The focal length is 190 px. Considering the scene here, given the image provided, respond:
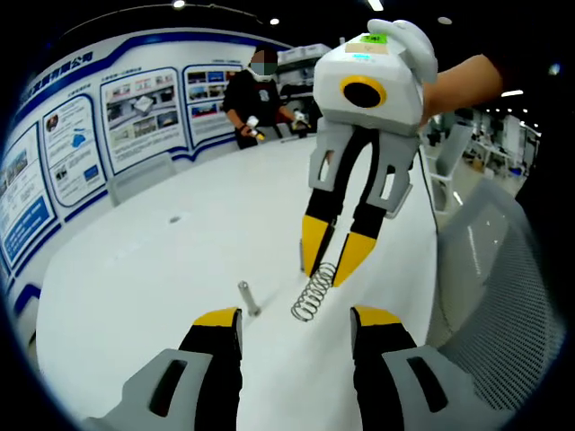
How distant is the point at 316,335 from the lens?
0.19m

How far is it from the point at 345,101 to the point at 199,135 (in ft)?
8.13

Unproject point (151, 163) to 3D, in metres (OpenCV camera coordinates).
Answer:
(-0.789, -0.315, 0.818)

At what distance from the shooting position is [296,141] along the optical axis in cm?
138.4

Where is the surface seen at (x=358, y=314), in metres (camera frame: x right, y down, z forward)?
(0.036, 0.051, 0.090)

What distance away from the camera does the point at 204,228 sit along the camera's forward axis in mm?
414

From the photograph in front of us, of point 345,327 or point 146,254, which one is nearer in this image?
point 345,327

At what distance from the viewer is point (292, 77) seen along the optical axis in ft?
9.56

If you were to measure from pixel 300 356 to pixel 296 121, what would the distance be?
5.241 ft

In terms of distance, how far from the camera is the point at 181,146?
189.0cm

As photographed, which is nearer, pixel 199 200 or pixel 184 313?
pixel 184 313

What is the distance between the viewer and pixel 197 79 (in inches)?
65.59

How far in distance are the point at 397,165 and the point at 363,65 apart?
75mm

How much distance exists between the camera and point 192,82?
163.9 cm

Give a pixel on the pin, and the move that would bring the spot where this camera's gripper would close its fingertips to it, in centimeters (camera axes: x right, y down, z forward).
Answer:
(248, 299), offset (-5.5, 3.5, 9.0)

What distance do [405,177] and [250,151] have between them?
47.96 inches

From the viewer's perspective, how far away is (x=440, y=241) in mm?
302

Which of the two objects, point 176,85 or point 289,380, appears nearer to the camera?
point 289,380

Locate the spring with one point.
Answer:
(312, 291)
